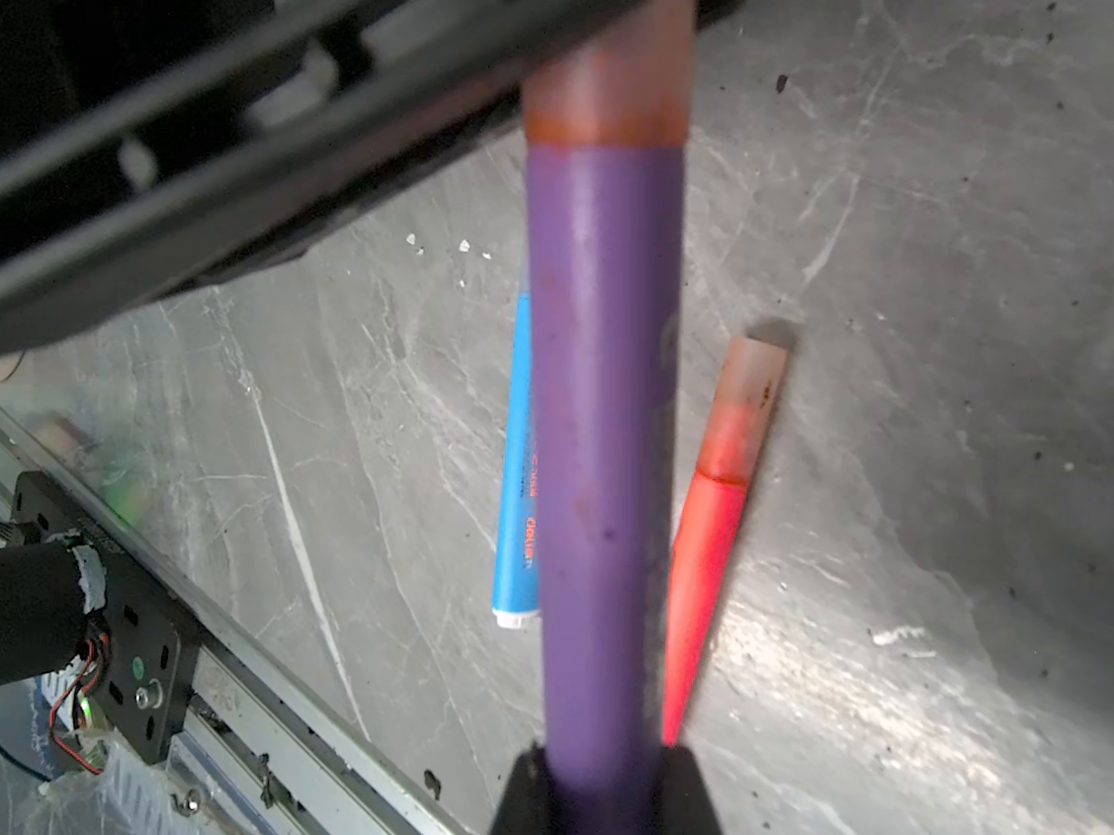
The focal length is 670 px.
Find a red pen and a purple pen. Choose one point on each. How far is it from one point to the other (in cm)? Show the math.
Red pen: at (709, 540), depth ≈ 17.6 cm
Purple pen: at (602, 448), depth ≈ 6.8 cm
Gap across the image ≈ 4.1 cm
Depth gap = 17.6 − 6.8 = 10.8 cm
Total distance = √(gap across the image² + depth gap²) = √(4.1² + 10.8²) = 11.6 cm
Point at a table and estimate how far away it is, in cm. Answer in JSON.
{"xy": [1045, 347], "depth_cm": 14.8}
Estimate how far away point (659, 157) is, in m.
0.06
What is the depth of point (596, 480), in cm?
6.9
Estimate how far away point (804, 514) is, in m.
0.17
